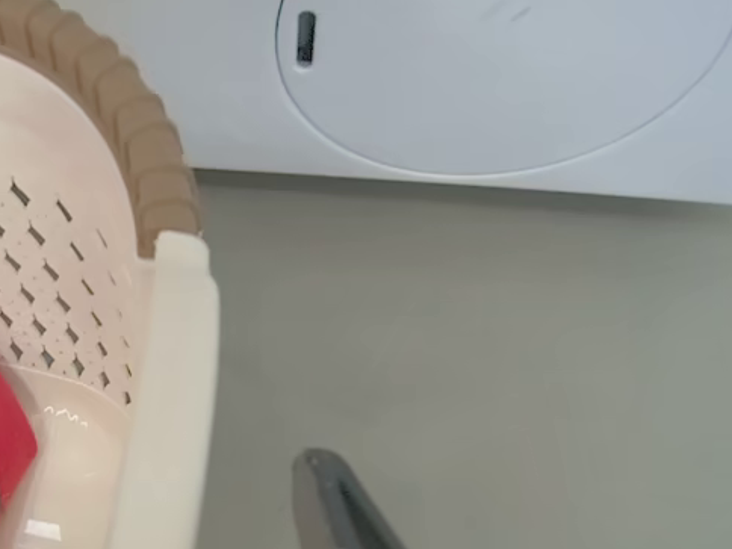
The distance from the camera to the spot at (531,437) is 10.4 inches.
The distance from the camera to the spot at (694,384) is 10.9 inches.
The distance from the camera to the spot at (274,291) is 10.7 inches.
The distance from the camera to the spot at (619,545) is 9.9 inches.
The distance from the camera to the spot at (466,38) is 7.0 inches.
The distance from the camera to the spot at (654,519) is 10.1 inches.
